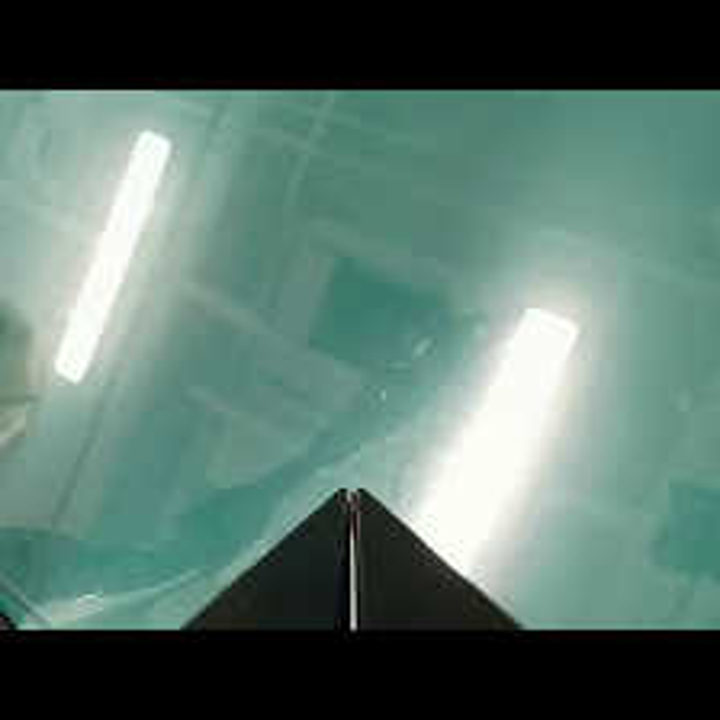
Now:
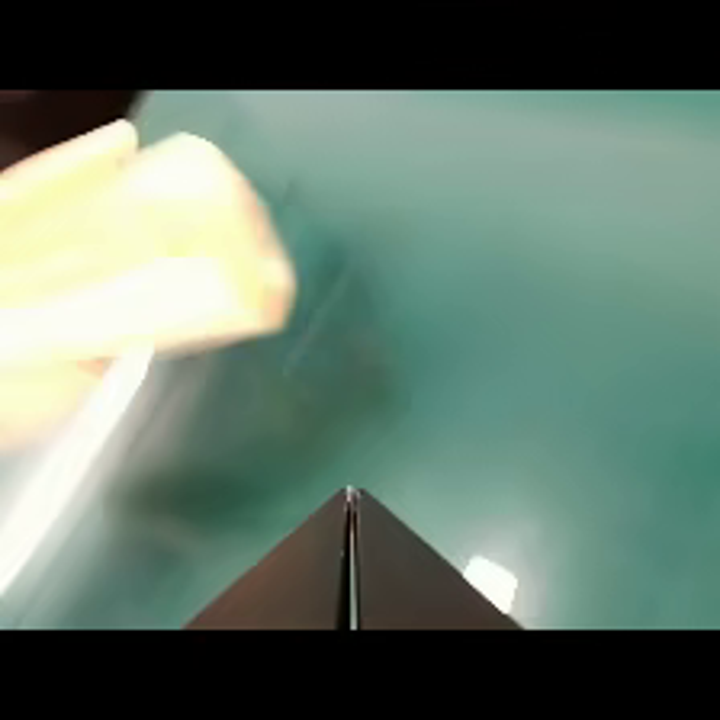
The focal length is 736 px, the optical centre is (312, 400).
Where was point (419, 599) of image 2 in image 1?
on the gripper
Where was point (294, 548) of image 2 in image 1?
on the gripper
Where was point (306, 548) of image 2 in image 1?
on the gripper
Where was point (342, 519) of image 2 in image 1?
on the gripper
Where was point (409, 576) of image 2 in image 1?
on the gripper
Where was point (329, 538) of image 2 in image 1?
on the gripper
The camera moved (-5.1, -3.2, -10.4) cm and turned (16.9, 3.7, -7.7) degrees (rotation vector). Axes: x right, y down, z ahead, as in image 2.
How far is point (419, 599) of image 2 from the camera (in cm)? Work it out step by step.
Match in image 1: it moves with the camera, so can't triangulate
Depth by eye ≈ 11.1 cm
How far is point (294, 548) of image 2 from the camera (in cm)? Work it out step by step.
Match in image 1: it moves with the camera, so can't triangulate
Depth by eye ≈ 13.2 cm
